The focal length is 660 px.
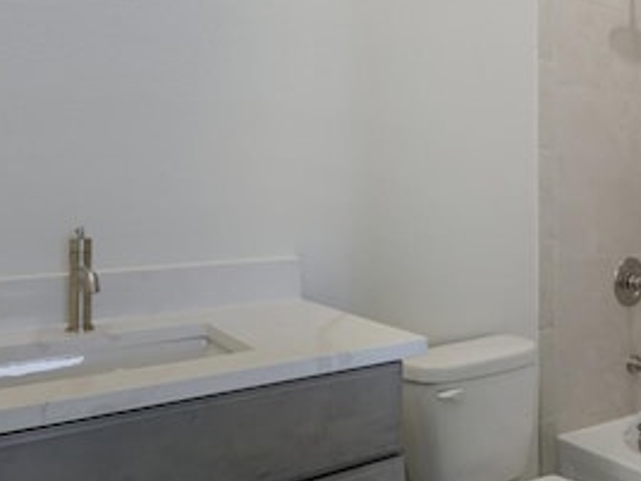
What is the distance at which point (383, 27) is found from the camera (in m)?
1.68

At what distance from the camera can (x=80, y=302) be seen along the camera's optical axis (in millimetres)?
1365

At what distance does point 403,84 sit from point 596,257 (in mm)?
896

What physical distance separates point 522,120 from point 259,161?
835 millimetres

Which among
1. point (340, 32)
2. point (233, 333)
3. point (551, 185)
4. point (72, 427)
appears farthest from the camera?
point (551, 185)

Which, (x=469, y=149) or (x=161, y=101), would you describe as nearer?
(x=161, y=101)

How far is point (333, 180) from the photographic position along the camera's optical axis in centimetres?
165

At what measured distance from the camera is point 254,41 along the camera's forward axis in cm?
154

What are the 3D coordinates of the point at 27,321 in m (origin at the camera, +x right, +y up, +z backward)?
(-0.54, -0.15, -1.38)

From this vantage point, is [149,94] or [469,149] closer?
[149,94]

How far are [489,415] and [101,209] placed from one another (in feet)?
3.31

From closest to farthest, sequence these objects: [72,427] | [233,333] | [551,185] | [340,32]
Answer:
1. [72,427]
2. [233,333]
3. [340,32]
4. [551,185]

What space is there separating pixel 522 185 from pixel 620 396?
0.83 metres

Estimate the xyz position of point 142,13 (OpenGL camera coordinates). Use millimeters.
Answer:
(-365, 486, -1437)

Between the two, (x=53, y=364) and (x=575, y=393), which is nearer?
(x=53, y=364)

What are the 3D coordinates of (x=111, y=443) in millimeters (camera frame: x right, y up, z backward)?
(-265, -264, -951)

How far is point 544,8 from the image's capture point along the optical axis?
6.21ft

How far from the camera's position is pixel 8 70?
53.1 inches

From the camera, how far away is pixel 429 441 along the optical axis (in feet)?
5.18

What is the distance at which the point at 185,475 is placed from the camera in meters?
1.00

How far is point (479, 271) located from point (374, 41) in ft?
2.34

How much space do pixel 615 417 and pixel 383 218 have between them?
1122mm

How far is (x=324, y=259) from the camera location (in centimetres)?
166
